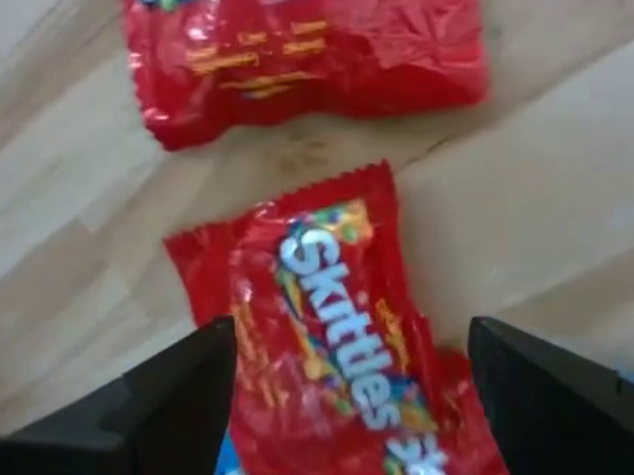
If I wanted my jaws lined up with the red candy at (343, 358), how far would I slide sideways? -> 2 millimeters to the left
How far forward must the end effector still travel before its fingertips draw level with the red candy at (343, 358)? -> approx. 11 millimeters
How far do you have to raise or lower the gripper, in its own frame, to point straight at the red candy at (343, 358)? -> 12 millimeters down
